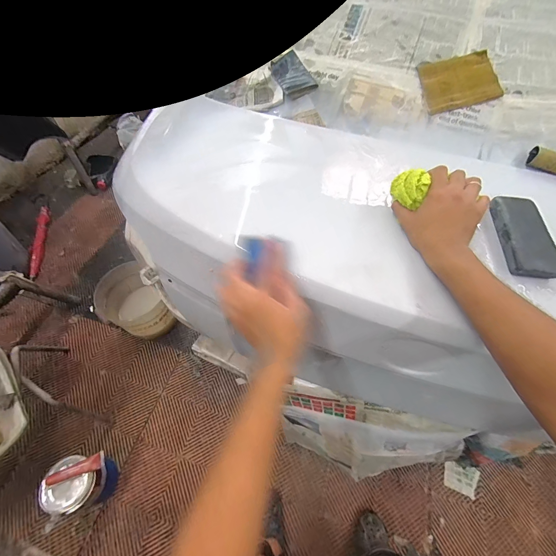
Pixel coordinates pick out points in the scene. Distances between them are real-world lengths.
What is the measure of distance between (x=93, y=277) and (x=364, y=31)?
173.2 centimetres

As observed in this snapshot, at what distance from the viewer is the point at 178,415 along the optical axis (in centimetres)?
122.9

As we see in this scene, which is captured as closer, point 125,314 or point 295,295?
point 295,295

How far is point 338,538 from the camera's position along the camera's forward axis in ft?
3.379

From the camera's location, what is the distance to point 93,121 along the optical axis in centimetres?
202.3

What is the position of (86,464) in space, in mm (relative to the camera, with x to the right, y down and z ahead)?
(-649, 630, 936)

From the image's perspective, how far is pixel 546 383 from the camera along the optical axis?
0.813 feet

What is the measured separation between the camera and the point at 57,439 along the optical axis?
1.138 meters

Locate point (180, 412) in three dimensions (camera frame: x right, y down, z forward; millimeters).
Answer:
(-435, 600, 1234)

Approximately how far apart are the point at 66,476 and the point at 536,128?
1.571 meters

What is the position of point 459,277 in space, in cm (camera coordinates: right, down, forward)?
(22.5, -0.1, 34.3)

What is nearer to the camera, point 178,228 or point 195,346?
point 178,228

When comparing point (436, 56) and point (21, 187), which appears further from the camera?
point (21, 187)

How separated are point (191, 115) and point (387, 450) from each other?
0.999 meters

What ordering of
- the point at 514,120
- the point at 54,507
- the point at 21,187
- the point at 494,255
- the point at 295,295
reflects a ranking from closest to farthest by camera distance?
the point at 295,295 → the point at 494,255 → the point at 514,120 → the point at 54,507 → the point at 21,187

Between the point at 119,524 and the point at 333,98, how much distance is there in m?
1.527

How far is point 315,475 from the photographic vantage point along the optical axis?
1.132 m

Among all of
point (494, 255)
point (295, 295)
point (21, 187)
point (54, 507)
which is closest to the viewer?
point (295, 295)

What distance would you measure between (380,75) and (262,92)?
24.6 cm

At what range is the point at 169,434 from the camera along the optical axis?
1190 mm

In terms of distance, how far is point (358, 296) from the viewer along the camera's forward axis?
0.387 meters

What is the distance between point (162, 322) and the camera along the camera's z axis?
1294 mm

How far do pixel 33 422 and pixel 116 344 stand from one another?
16.21 inches
